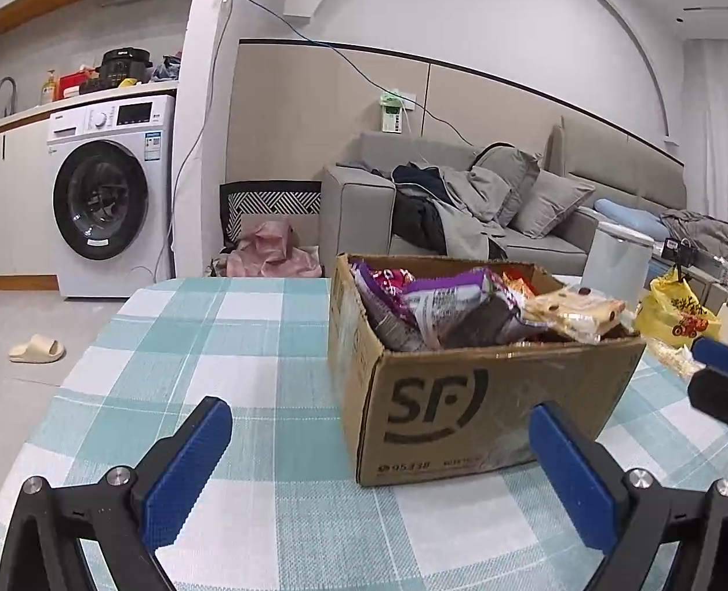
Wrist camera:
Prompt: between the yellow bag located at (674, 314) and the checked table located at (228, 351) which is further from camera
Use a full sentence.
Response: Looking at the yellow bag located at (674, 314) and the checked table located at (228, 351), the one further back is the yellow bag.

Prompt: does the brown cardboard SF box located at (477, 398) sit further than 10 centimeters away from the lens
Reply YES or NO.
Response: YES

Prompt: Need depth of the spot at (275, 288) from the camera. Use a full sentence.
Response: The spot at (275, 288) sits 59.2 centimeters from the camera.

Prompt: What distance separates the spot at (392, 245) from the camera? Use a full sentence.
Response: The estimated depth of the spot at (392, 245) from the camera is 164.9 centimeters.

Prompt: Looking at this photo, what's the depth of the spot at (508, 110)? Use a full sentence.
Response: The camera is separated from the spot at (508, 110) by 238.3 centimeters.

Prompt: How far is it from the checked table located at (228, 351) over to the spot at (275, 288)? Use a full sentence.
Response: A straight line from the checked table located at (228, 351) to the spot at (275, 288) would be 20.4 centimeters long.

